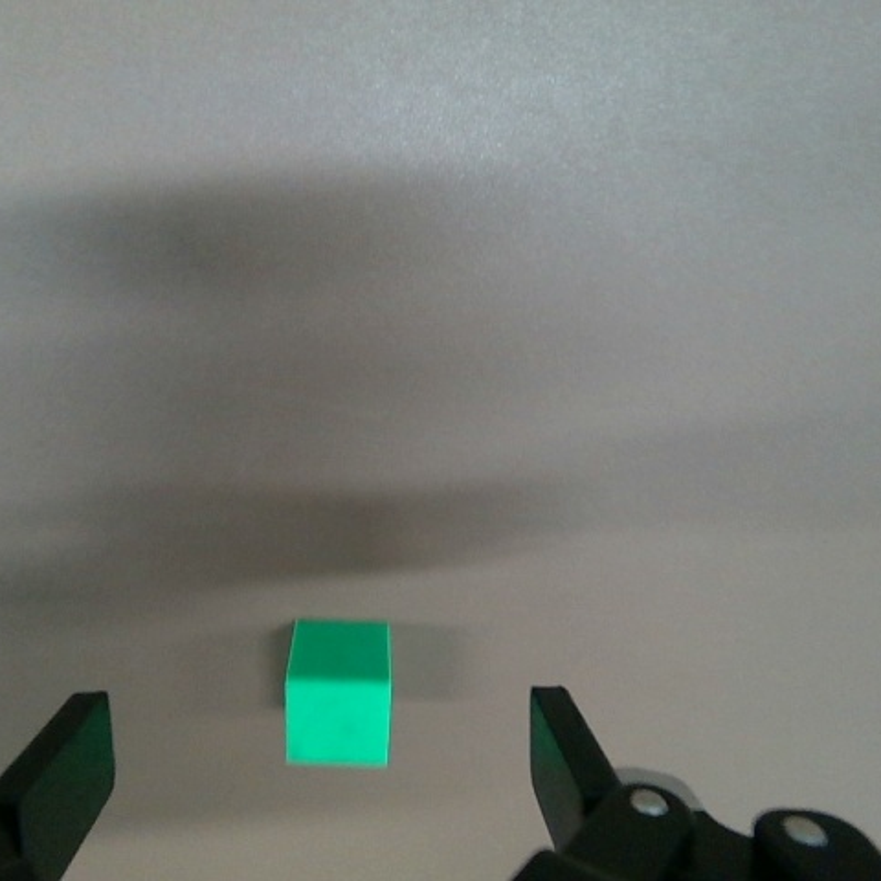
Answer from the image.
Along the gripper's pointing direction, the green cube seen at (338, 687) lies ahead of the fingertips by 6 centimetres.
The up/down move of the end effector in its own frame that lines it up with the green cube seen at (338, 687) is 3 centimetres down.
